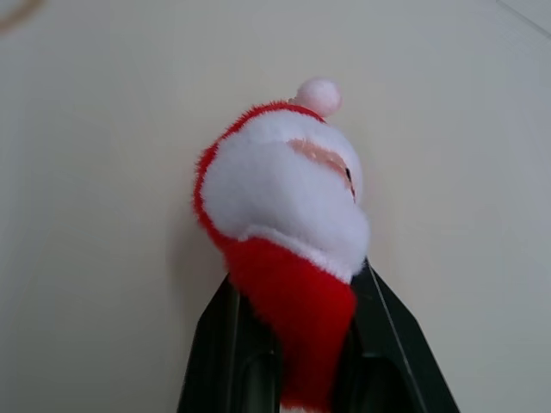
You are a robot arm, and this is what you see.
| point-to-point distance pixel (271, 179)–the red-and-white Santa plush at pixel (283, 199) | 0.6 centimeters |
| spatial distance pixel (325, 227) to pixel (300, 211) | 0.5 centimeters |
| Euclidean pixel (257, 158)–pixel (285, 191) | 1.1 centimeters |
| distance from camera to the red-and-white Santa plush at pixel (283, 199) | 6.3 centimeters |
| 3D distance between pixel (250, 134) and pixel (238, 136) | 0.4 centimeters |
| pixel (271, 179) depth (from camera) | 6.8 centimeters |
